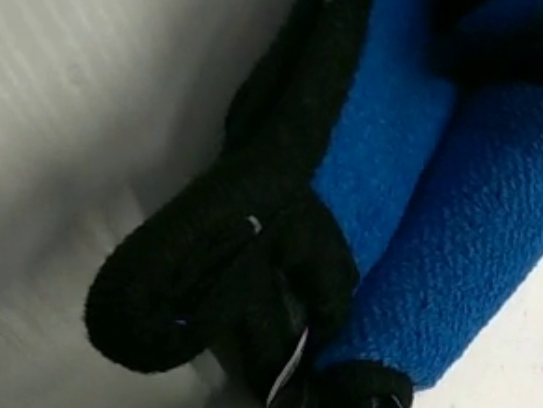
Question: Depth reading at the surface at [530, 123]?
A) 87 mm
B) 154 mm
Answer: B

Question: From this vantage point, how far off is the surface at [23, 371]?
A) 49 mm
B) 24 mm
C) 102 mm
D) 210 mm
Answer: C

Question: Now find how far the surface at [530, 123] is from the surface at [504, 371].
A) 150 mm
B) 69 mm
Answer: A

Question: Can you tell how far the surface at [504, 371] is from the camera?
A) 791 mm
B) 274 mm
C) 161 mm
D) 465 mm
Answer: B

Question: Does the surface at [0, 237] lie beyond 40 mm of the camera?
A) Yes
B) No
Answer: A

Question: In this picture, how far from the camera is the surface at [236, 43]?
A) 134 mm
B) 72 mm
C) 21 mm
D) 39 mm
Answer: A

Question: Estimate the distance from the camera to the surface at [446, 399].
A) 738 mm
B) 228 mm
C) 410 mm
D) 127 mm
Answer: B

